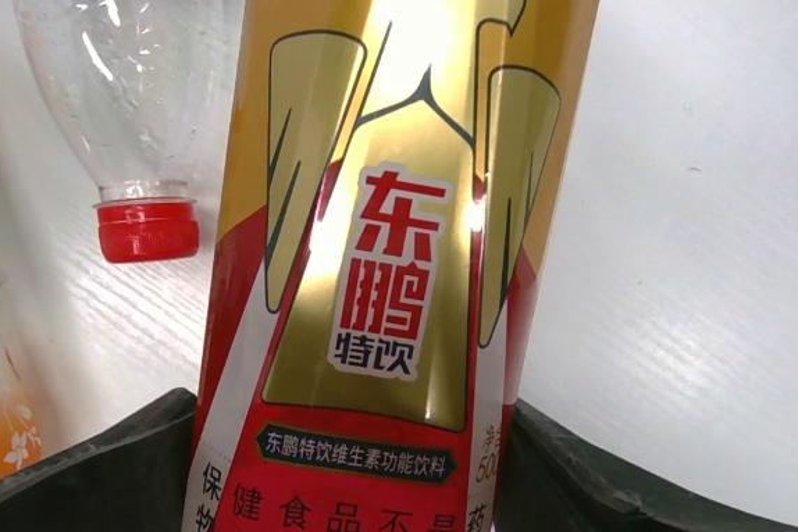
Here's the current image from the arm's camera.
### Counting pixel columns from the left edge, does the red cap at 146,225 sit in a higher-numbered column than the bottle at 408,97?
no

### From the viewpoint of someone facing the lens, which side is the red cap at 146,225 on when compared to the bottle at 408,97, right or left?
right

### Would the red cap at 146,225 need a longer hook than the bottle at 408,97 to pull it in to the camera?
yes

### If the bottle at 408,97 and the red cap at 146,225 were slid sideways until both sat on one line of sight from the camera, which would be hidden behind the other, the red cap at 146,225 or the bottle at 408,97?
the red cap

